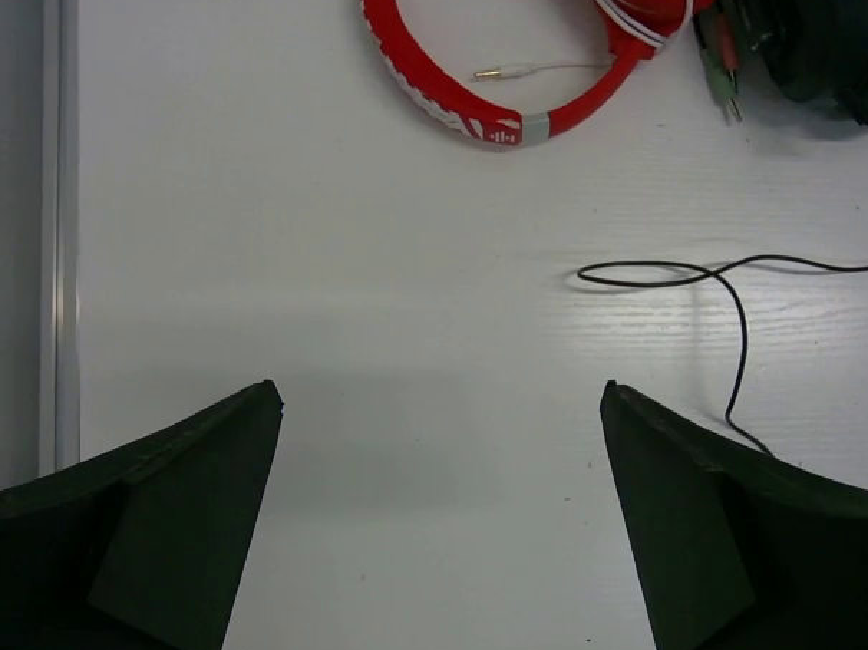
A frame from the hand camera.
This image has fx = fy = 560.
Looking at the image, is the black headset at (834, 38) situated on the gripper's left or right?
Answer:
right
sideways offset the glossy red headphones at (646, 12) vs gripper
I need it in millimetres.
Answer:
right: 103
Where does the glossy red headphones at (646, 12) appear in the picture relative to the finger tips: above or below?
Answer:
Above
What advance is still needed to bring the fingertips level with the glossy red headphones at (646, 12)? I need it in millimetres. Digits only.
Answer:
227
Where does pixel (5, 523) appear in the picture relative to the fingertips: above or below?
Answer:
Below
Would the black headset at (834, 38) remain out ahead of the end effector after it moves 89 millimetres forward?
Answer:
Yes
